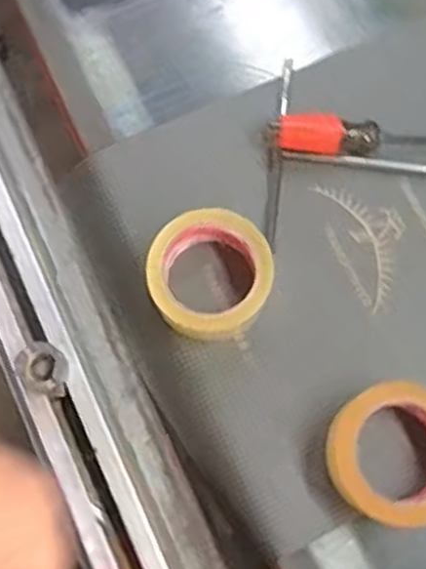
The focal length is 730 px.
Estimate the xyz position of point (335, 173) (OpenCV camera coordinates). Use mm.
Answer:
(112, -102, 658)

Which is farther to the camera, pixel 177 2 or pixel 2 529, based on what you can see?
pixel 177 2

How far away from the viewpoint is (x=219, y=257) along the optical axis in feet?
2.148

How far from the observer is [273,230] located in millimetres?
663

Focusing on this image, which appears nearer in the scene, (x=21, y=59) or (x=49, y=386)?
(x=49, y=386)

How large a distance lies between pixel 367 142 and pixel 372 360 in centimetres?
19.6

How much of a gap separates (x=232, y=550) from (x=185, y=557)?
0.047 meters

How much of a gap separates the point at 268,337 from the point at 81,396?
173 millimetres

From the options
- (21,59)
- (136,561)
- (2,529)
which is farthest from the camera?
(21,59)

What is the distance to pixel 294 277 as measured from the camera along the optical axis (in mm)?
661

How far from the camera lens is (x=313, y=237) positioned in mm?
658

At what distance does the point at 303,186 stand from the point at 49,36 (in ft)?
0.938

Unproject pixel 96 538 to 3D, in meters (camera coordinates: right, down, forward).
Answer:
(-0.088, 0.192, 0.569)

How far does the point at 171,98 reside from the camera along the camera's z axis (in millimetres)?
682

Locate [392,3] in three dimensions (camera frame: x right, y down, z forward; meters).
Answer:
(0.175, -0.274, 0.691)

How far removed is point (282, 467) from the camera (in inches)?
24.72

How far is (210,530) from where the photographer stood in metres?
0.604

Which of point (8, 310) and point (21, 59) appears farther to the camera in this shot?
point (21, 59)

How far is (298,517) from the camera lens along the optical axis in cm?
60.6

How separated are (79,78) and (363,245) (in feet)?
1.013

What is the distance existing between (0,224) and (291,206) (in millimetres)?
258

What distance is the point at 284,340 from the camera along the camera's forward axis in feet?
2.155

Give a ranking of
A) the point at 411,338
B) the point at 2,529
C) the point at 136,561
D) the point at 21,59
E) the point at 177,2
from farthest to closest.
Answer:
the point at 21,59 → the point at 177,2 → the point at 411,338 → the point at 136,561 → the point at 2,529
